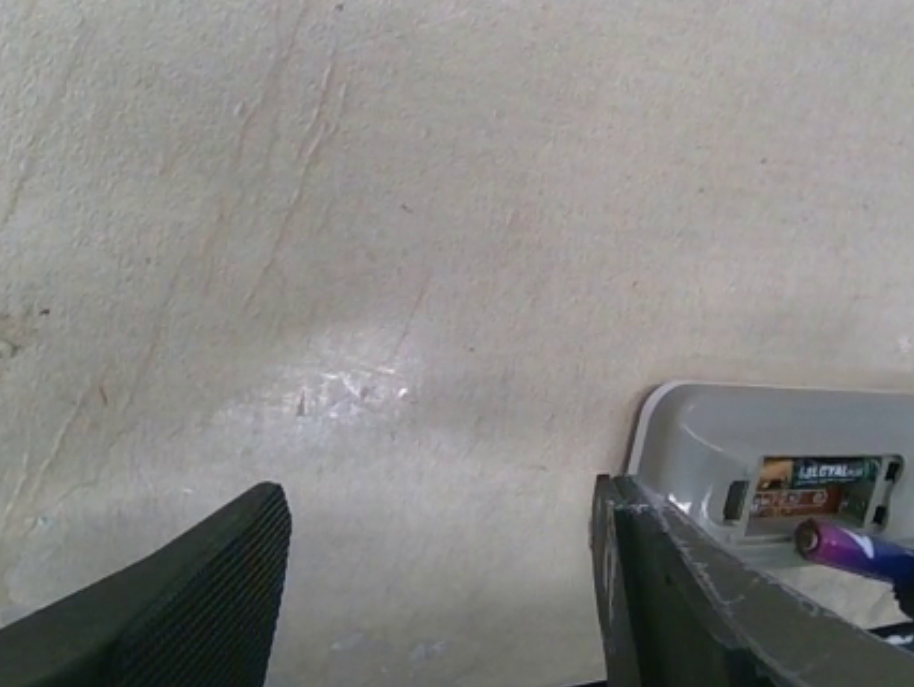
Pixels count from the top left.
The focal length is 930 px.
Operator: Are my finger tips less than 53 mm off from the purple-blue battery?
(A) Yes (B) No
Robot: (B) No
